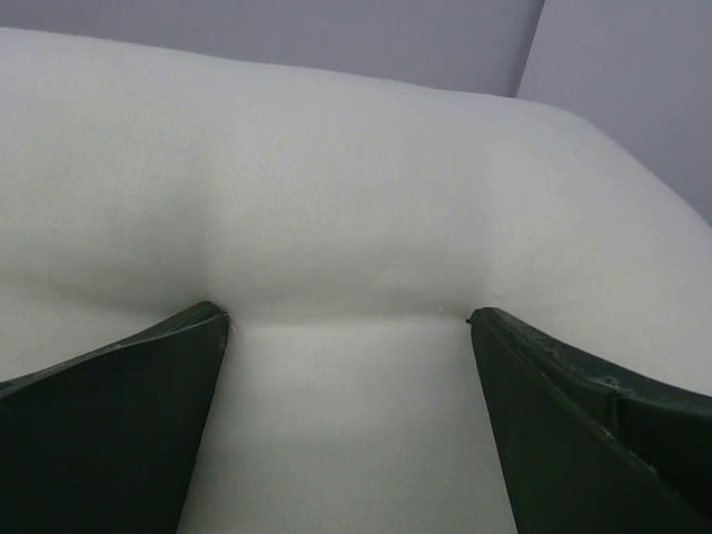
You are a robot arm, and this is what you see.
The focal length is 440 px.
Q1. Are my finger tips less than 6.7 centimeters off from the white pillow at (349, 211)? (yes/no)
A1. Yes.

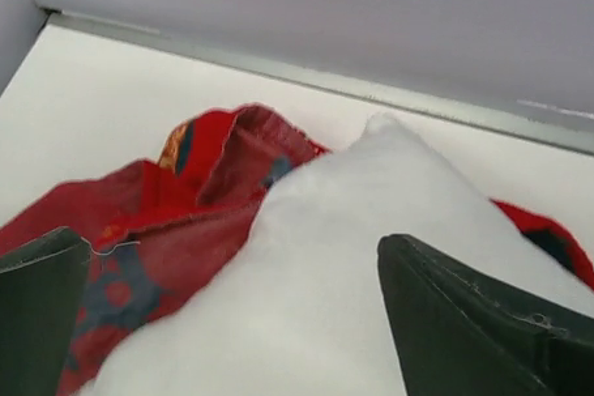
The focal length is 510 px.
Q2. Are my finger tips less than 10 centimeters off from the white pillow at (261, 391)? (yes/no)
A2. No.

